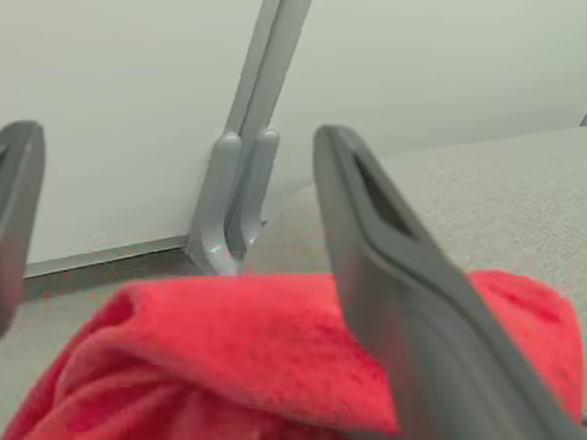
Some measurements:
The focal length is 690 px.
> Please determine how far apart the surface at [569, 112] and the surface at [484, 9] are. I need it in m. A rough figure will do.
0.50 m.
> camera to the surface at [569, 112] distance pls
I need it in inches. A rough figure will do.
58 in.
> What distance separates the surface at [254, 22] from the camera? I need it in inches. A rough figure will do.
31 in.
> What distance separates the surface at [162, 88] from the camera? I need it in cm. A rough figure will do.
74 cm.
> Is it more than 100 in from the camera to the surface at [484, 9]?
Nope.
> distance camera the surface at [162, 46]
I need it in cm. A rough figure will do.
71 cm.
